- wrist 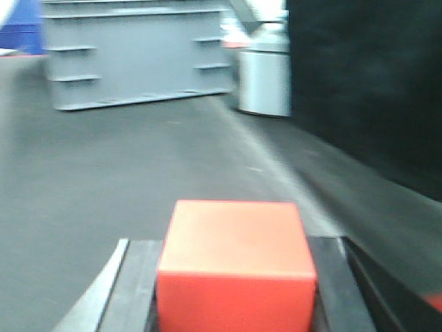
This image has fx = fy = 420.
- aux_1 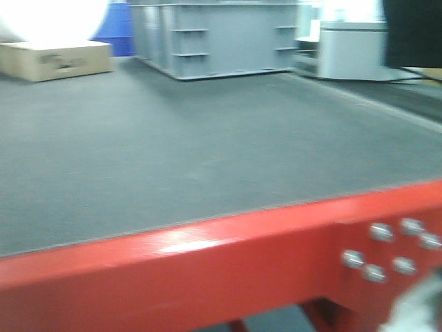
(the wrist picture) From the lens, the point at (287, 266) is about 9.3 centimetres away.
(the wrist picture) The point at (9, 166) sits 70.5 centimetres from the camera.
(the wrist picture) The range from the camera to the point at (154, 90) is 101.2 centimetres.
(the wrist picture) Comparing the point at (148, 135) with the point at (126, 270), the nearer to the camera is the point at (126, 270).
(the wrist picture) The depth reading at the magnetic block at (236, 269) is 9.1 centimetres.
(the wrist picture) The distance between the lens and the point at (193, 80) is 100.1 centimetres.
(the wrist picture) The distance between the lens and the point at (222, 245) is 9.9 centimetres.
